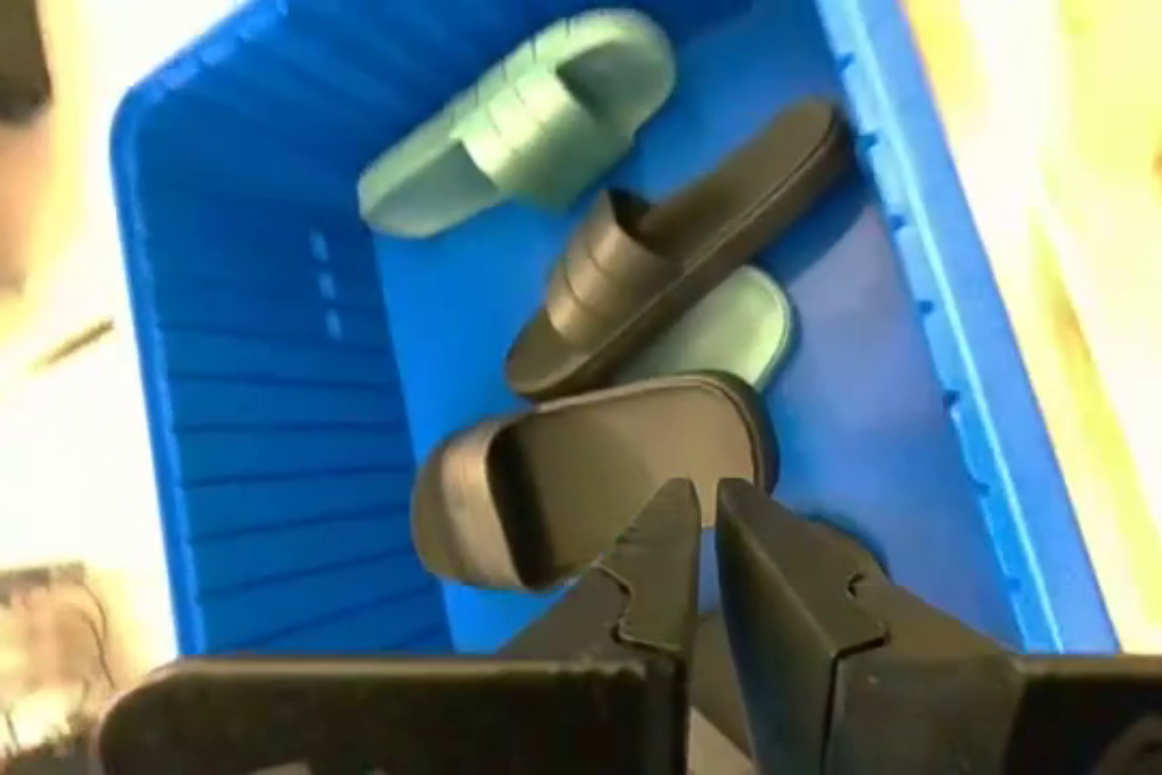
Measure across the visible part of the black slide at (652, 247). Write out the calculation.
True size ≈ 25.4 cm
Edge pixels: (507, 371), (823, 102)
Size in the image = √((823 − 507)² + (371 − 102)²) = 415 px
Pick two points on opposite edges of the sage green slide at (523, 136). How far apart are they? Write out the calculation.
True size ≈ 9.4 cm
Edge pixels: (480, 82), (572, 199)
Size in the image = √((572 − 480)² + (199 − 82)²) = 149 px
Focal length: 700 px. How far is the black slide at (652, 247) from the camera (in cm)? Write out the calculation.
Distance = focal length × true size / size in the image = 700 × 25.4 / 415 = 42.8 cm
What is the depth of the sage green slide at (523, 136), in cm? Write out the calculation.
Distance = focal length × true size / size in the image = 700 × 9.4 / 149 = 44.2 cm
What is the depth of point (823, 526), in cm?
43.1
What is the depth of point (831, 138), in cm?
38.2
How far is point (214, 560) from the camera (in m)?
0.401
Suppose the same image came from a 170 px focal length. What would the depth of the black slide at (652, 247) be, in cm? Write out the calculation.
Distance = focal length × true size / size in the image = 170 × 25.4 / 415 = 10.4 cm
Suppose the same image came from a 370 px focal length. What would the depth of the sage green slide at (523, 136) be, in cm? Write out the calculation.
Distance = focal length × true size / size in the image = 370 × 9.4 / 149 = 23.3 cm
